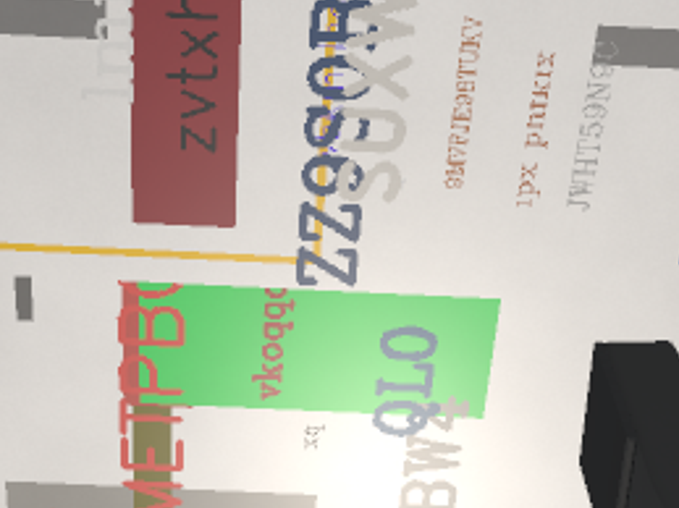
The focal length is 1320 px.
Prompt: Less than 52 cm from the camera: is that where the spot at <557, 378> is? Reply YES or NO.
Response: YES

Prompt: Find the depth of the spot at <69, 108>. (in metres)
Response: 0.256 m

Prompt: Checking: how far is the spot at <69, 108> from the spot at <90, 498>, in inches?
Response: 3.8 in

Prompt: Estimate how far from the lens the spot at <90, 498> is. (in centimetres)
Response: 30.1 cm

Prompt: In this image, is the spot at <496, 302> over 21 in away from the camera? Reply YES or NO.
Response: NO

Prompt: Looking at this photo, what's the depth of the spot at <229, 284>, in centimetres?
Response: 27.5 cm

